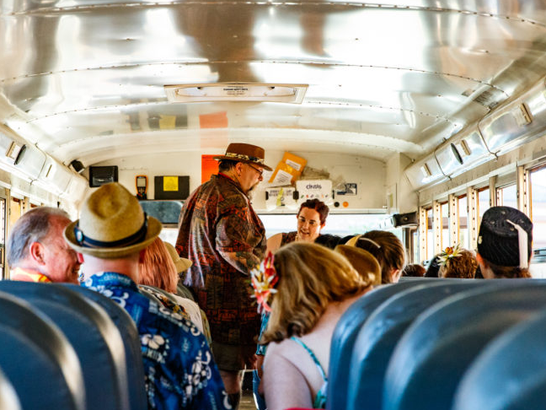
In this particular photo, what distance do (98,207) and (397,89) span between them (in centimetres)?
539

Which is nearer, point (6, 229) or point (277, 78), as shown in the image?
point (277, 78)

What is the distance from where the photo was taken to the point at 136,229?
238 cm

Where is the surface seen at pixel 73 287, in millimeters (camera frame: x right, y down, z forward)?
(-341, 140, 1395)

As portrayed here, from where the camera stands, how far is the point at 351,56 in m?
6.37

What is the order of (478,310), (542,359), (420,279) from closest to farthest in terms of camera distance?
(542,359), (478,310), (420,279)

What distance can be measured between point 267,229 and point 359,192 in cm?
144

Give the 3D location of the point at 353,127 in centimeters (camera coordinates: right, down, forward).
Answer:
(95, -91, 976)

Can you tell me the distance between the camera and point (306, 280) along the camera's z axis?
259 cm

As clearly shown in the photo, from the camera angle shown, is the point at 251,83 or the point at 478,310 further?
the point at 251,83

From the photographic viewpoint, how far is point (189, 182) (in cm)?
1152

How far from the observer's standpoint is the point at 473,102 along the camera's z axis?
7700 millimetres

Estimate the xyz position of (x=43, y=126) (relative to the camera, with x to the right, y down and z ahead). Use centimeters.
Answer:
(-247, -85, 875)

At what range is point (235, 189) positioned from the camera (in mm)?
4655

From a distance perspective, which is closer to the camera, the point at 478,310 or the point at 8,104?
the point at 478,310

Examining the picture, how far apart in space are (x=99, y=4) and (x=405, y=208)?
7.38 meters

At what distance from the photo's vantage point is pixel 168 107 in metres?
8.33

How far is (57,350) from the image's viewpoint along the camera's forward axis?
998 millimetres

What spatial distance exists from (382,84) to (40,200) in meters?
5.36

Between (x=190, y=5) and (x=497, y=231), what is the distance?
7.73 feet

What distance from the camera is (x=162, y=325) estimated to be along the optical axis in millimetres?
2128

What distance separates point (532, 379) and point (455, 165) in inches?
349

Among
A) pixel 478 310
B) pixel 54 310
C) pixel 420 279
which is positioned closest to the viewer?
pixel 478 310
